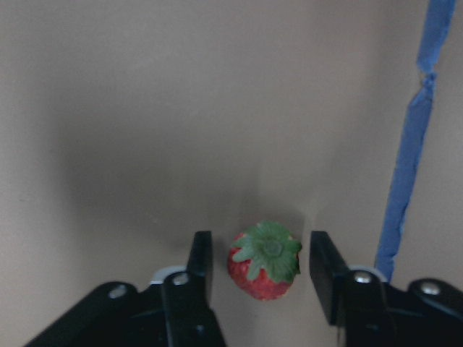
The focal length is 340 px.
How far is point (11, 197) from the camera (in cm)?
15.8
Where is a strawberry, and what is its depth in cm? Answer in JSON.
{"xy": [262, 256], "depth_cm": 13.9}
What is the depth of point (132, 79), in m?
0.138
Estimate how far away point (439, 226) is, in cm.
15.5
